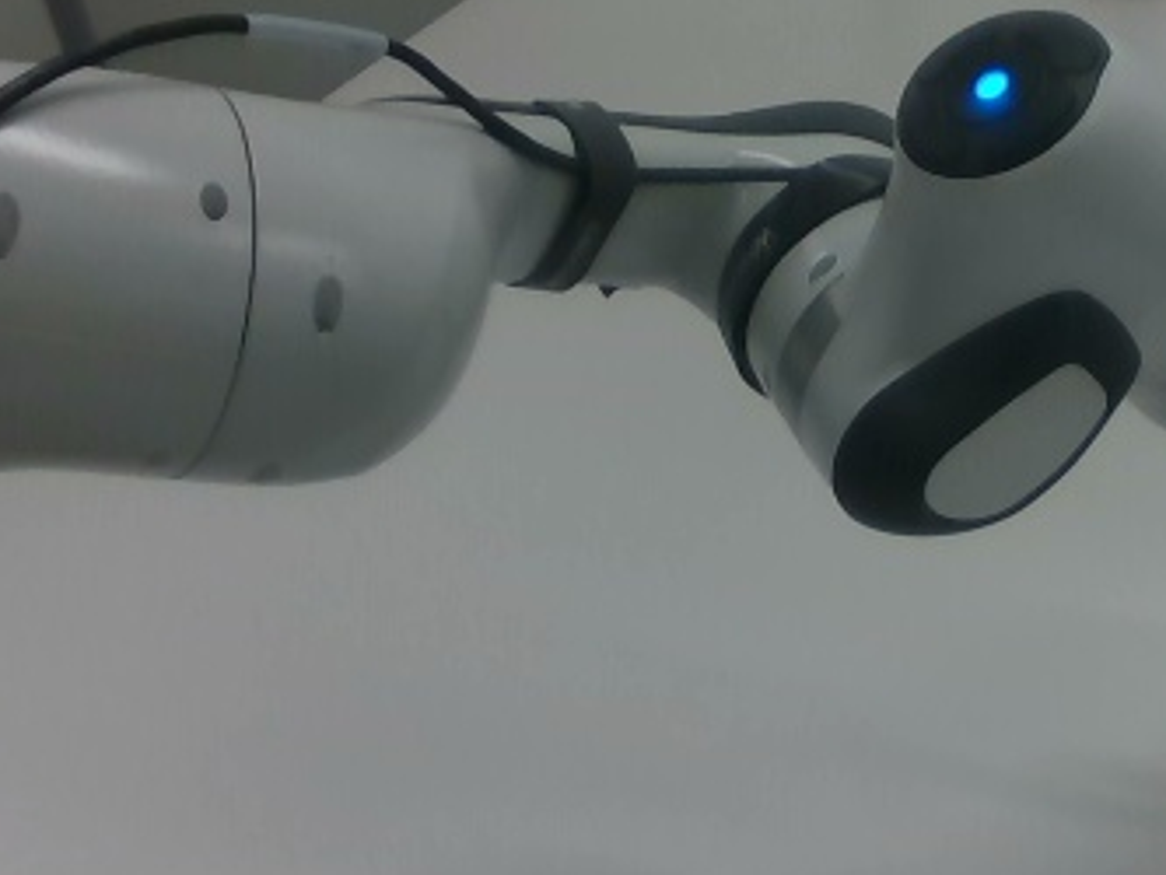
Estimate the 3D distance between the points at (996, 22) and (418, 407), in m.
0.230
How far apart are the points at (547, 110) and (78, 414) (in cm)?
22.4
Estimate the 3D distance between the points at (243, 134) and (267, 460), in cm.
8.7
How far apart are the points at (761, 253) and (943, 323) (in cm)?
8.9
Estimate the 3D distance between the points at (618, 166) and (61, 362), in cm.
23.5
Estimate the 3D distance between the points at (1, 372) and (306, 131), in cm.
10.2
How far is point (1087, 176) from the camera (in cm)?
65.6
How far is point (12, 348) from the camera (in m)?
0.520
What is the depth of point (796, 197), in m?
0.742
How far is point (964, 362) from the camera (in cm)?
68.2
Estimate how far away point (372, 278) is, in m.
0.560
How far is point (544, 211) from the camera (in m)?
0.705
